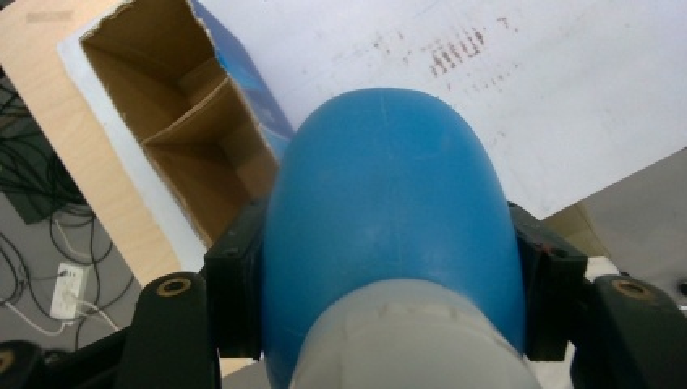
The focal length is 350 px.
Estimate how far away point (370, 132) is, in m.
0.08
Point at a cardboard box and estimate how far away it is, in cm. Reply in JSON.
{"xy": [192, 164], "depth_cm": 36.6}
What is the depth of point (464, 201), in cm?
7.7
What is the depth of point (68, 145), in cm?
50.6
